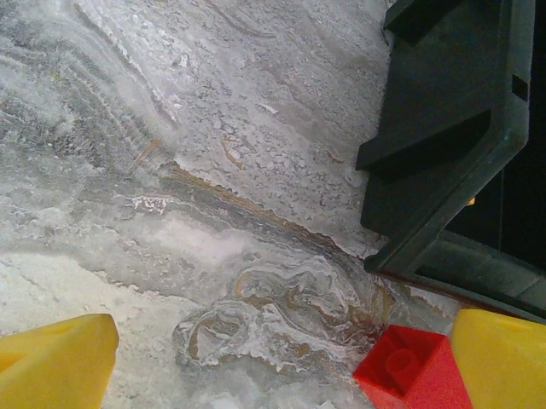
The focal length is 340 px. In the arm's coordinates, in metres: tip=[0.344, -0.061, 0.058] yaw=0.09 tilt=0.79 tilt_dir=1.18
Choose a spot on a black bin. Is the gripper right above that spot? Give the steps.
Black bin: pixel (459, 138)
Where the gripper would land: (235, 317)
Offset right in the picture ≈ 0.058 m
Offset up in the picture ≈ 0.061 m
Picture right, in the arm's axes = (cos(yaw), sin(yaw)) = (cos(0.09), sin(0.09)) = (0.996, 0.090)
Picture up, in the arm's axes = (-sin(yaw), cos(yaw)) = (-0.090, 0.996)
Move = offset right × picture right + offset up × picture up = 0.058 × (0.996, 0.090) + 0.061 × (-0.090, 0.996) = (0.052, 0.066) m
New position = tip + move = (0.344, -0.061) + (0.052, 0.066) = (0.396, 0.005) m
Distance to move = √(0.052² + 0.066²) = 0.084 m
Lined up (within 0.02 m)? 0.084 ≥ 0.02, so no
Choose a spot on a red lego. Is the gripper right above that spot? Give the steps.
Red lego: pixel (410, 371)
Where the gripper would land: (235, 317)
Offset right in the picture ≈ 0.064 m
Offset up in the picture ≈ -0.020 m
Picture right, in the arm's axes = (cos(yaw), sin(yaw)) = (cos(0.09), sin(0.09)) = (0.996, 0.090)
Picture up, in the arm's axes = (-sin(yaw), cos(yaw)) = (-0.090, 0.996)
Move = offset right × picture right + offset up × picture up = 0.064 × (0.996, 0.090) + (-0.020) × (-0.090, 0.996) = (0.066, -0.014) m
New position = tip + move = (0.344, -0.061) + (0.066, -0.014) = (0.410, -0.075) m
Distance to move = √(0.066² + (-0.014)²) = 0.067 m
Lined up (within 0.02 m)? 0.067 ≥ 0.02, so no
